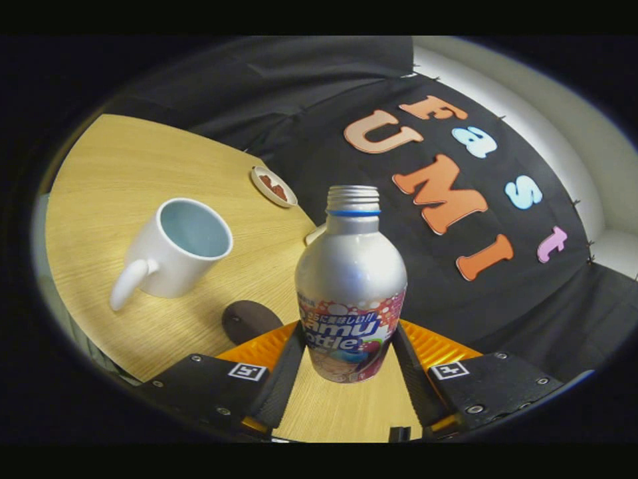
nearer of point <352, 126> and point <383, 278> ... point <383, 278>
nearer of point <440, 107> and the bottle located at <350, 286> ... the bottle located at <350, 286>
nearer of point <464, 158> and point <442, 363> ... point <442, 363>
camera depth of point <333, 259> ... 10.6 cm
